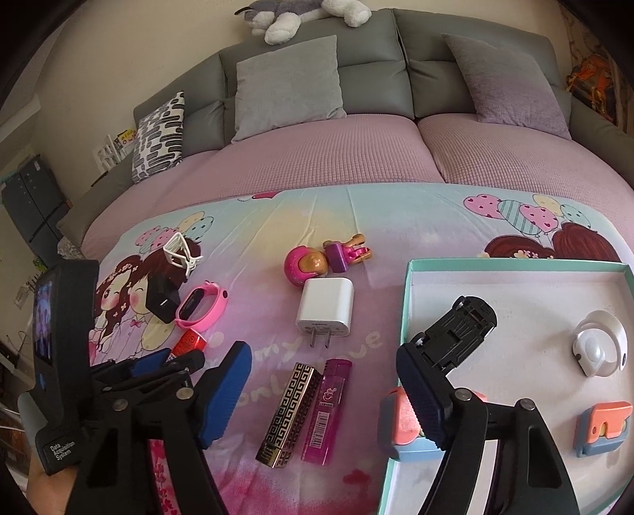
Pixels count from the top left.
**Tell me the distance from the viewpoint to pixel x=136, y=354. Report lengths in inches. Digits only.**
8.9

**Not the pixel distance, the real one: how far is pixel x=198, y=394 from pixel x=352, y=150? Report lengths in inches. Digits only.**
19.4

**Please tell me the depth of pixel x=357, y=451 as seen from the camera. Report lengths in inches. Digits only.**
5.3

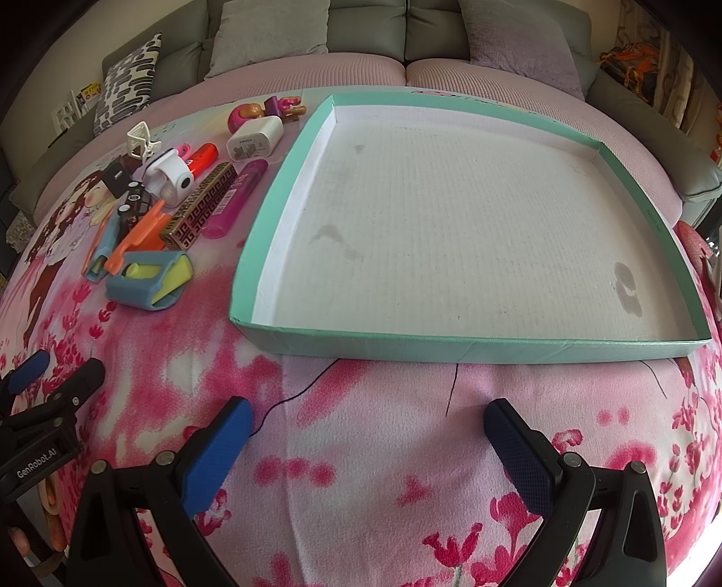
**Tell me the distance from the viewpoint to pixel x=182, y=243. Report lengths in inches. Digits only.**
5.8

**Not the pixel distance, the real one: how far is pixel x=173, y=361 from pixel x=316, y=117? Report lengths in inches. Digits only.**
7.8

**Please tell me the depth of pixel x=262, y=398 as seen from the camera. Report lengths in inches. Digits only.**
4.2

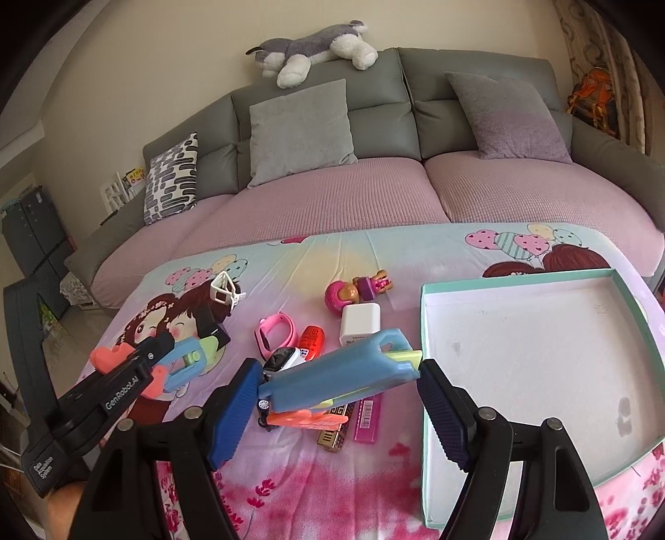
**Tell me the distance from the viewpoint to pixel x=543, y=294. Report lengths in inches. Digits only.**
9.2

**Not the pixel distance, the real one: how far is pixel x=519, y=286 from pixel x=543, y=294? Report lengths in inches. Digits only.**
1.6

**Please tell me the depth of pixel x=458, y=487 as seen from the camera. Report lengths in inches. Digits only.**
5.5

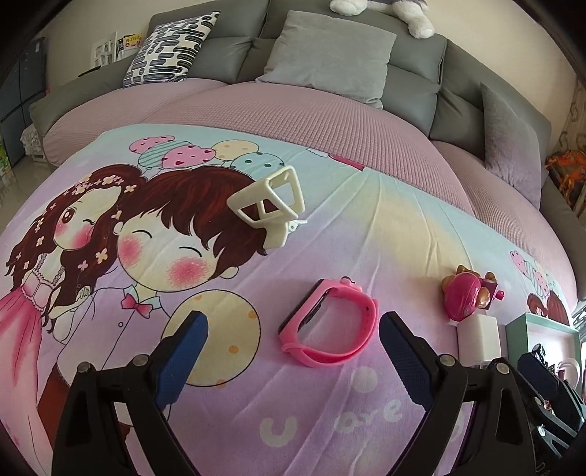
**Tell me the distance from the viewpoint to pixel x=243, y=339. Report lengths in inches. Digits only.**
5.0

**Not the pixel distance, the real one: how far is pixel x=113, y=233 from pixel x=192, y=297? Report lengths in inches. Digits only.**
3.8

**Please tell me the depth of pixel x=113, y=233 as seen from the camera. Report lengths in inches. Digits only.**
5.7

